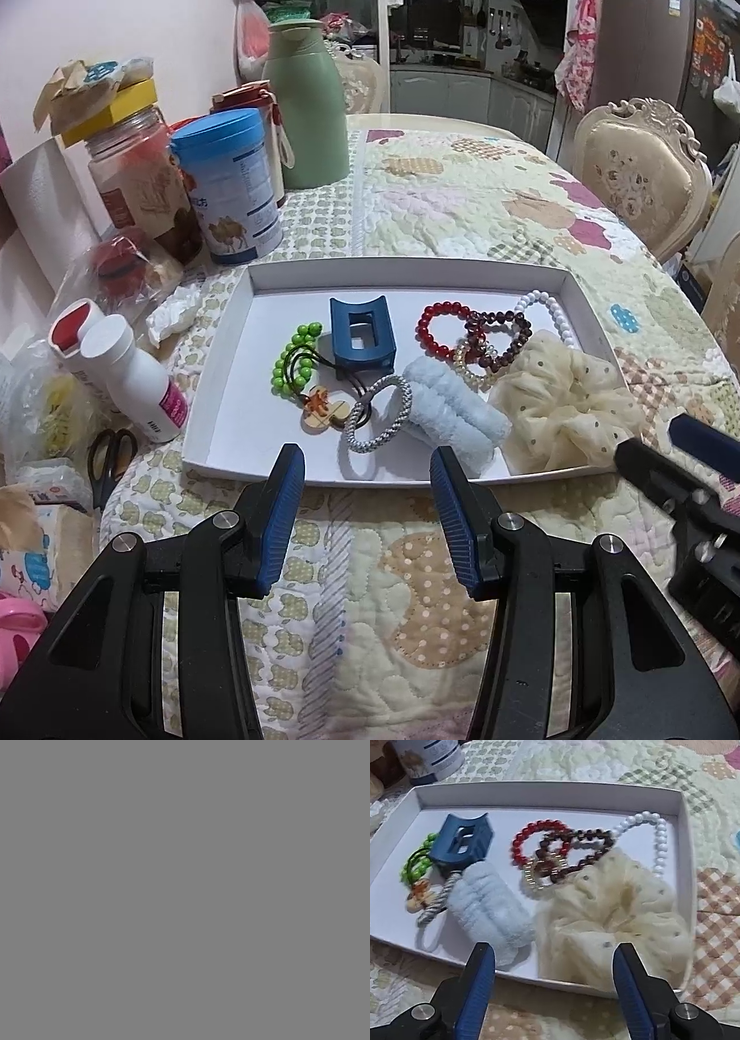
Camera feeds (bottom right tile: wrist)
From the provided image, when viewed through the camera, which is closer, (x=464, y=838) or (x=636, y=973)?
(x=636, y=973)

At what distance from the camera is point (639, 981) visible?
0.311ft

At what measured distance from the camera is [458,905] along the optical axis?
234 mm

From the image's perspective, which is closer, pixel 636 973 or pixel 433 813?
pixel 636 973

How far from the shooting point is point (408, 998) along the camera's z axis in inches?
9.44

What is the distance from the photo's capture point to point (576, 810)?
0.341 m

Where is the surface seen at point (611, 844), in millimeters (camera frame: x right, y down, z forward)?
(52, -42, 286)

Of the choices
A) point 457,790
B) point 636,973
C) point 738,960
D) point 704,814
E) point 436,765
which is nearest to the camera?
point 636,973

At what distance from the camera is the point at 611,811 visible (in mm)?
331

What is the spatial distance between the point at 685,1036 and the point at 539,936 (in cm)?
18.3

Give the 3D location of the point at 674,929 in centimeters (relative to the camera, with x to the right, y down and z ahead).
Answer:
(7.8, 2.6, 19.4)

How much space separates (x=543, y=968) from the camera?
0.236m

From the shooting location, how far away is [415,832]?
368mm

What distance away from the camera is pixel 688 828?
26.1cm

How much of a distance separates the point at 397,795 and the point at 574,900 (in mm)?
373

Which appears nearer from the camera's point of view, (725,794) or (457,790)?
(725,794)

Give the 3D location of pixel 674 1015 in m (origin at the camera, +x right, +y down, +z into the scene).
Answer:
(0.033, 0.035, 0.077)

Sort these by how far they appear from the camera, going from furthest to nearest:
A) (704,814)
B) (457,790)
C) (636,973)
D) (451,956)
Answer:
(457,790)
(704,814)
(451,956)
(636,973)

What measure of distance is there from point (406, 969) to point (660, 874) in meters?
0.245

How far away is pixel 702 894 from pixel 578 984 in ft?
0.461

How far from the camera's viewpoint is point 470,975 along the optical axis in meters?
0.097

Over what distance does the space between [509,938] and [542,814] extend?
17.2 cm
